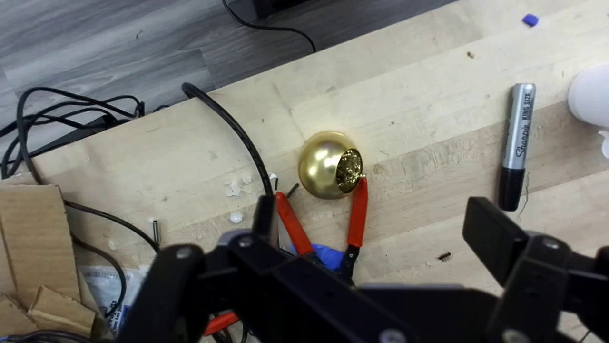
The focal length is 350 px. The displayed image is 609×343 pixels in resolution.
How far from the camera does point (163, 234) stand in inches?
16.79

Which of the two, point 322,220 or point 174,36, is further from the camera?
point 174,36

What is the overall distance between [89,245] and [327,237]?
0.946ft

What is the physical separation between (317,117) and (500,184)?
0.219 metres

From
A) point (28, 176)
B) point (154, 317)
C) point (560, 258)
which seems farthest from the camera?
point (28, 176)

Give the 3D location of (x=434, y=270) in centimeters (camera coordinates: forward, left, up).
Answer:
(43.1, -15.8, -12.2)

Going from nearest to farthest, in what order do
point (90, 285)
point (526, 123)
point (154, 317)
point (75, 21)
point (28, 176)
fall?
point (154, 317) → point (526, 123) → point (28, 176) → point (90, 285) → point (75, 21)

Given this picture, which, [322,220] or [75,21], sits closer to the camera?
[322,220]

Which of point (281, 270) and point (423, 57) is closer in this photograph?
point (281, 270)

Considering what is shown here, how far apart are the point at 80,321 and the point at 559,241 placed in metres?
0.475

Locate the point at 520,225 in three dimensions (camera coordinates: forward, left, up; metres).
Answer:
(0.414, -0.254, -0.063)

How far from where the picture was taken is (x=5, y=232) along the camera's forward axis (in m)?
0.385

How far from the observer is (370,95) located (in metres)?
0.382

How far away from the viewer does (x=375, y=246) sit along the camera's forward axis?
1.393 ft

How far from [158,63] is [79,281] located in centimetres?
107.3

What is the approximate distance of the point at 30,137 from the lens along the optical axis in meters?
1.364

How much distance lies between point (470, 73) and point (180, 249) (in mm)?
367

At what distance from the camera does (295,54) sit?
1287mm

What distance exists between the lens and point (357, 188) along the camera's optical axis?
0.395 metres

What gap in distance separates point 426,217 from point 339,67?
0.202 m

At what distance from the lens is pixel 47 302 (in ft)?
1.290

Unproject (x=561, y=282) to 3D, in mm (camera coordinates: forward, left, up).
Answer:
(89, -65, -28)

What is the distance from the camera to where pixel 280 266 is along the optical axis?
0.312ft
